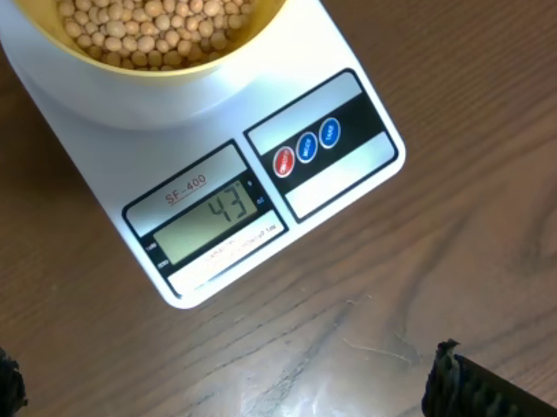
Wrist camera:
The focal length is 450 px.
**Question:** Approach-axis distance from fingertips to the pale yellow bowl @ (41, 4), please. Report lengths in inches. Number only.
**Answer:** 5.1

**Question:** Approach-axis distance from fingertips to the display, please. Report lengths in inches. Number only.
**Answer:** 5.2

**Question:** Approach-axis distance from fingertips to the scale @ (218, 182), please. Report lengths in inches. Number only.
**Answer:** 5.5

**Question:** The pale yellow bowl: how far above or below the gripper axis, as the wrist camera sees it? Report lengths in inches.
**Answer:** 2.9 up

**Question:** Estimate how far the pale yellow bowl sits to the left or right of the gripper tips. Report lengths in inches.
**Answer:** 2.9 left

**Question:** Operator check: the display left or right of TCP?
**Answer:** left

